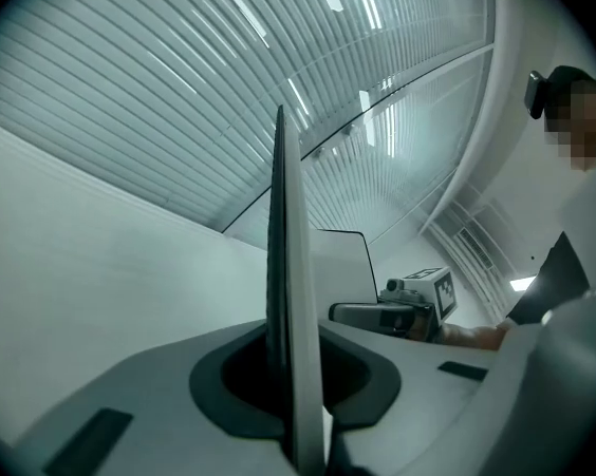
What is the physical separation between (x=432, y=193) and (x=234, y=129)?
6.418ft

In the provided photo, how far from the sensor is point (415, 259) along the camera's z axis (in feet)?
10.809

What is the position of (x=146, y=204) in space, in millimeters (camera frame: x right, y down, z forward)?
(-277, -65, 221)

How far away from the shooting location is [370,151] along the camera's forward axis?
20.22 inches

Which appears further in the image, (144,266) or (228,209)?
(228,209)

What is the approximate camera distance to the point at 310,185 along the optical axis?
19.58 inches

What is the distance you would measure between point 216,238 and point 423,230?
430.2cm

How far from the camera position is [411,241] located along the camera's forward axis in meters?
3.441

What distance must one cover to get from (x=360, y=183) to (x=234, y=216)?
520mm

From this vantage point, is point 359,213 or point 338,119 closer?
point 338,119

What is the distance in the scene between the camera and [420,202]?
1356mm

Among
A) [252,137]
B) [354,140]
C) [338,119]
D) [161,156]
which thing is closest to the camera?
[161,156]

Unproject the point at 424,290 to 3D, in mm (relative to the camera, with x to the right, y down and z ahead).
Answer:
(166, 68, 173)

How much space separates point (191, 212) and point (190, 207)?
16 mm

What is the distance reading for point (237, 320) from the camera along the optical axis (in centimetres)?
26.3

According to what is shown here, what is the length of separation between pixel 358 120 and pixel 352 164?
0.163 m

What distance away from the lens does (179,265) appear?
0.759ft

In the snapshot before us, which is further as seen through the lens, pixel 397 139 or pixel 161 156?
pixel 397 139

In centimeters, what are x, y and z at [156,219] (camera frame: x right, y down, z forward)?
(-25.6, -3.7, 23.1)

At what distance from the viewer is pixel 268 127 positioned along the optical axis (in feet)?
0.977

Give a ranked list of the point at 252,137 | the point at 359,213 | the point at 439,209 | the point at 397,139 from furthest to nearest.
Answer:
the point at 439,209 > the point at 359,213 > the point at 397,139 > the point at 252,137

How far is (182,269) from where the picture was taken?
233 mm

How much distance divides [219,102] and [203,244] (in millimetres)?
283
